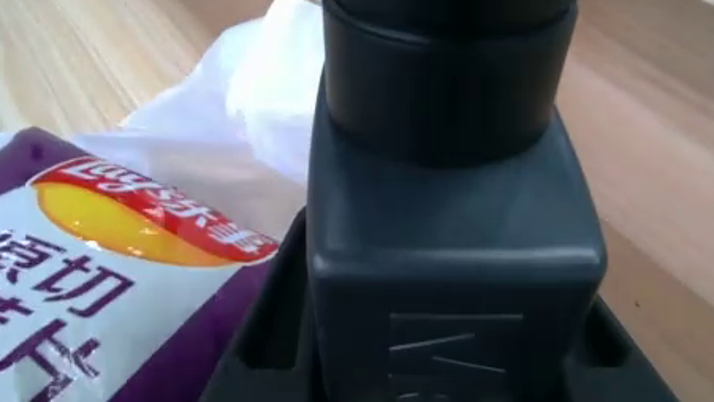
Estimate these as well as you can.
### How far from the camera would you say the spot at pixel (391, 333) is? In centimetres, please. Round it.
The camera is 7 cm from the spot at pixel (391, 333).

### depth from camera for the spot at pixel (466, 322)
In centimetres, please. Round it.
I'd estimate 6 cm.

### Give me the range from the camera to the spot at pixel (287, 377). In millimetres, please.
Maybe 75 mm.

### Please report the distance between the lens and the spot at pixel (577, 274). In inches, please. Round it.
2 in.

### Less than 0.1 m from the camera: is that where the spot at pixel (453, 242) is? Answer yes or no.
Yes.

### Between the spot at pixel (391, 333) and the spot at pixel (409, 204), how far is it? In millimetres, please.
About 17 mm apart.

